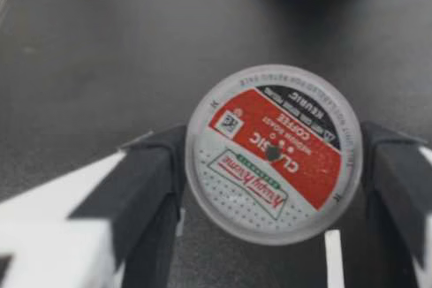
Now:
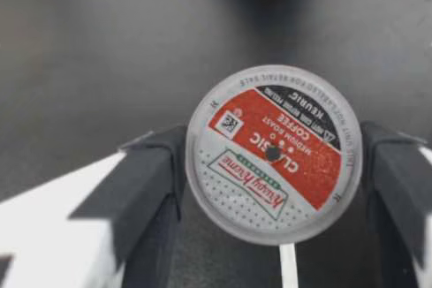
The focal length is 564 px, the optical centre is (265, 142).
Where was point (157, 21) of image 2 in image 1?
[198, 31]
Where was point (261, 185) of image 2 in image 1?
moved
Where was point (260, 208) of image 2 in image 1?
moved
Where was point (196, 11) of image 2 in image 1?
[240, 21]
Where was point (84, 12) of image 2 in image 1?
[122, 17]
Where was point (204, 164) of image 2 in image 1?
moved
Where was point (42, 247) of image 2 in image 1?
on the gripper
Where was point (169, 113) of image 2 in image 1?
hidden
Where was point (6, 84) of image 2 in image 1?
[39, 92]
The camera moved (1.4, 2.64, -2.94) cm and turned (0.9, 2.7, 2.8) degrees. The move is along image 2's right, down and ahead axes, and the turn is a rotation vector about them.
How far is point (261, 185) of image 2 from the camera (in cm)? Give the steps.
In image 1: it moved, so can't triangulate
Depth by eye ≈ 12.0 cm
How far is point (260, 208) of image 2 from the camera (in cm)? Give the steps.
In image 1: it moved, so can't triangulate
Depth by eye ≈ 12.0 cm
